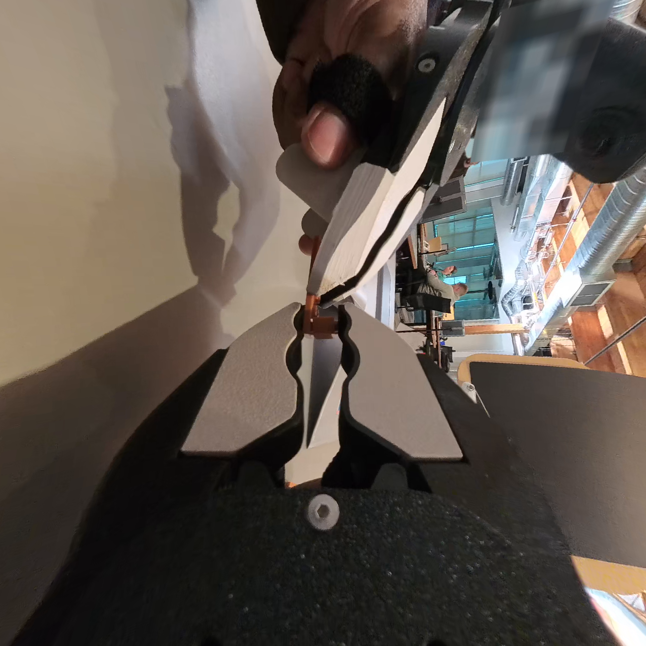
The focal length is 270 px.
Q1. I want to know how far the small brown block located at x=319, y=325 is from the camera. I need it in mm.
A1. Around 123 mm.

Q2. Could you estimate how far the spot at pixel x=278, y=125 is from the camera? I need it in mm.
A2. Around 157 mm.

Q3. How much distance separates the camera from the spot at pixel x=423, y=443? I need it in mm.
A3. Around 67 mm.

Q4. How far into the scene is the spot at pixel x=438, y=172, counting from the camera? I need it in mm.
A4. Around 150 mm.

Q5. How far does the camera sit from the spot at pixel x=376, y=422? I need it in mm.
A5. Around 71 mm.

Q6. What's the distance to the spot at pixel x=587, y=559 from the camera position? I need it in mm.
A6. Around 391 mm.

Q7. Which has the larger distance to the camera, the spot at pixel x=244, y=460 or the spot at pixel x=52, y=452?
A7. The spot at pixel x=52, y=452.

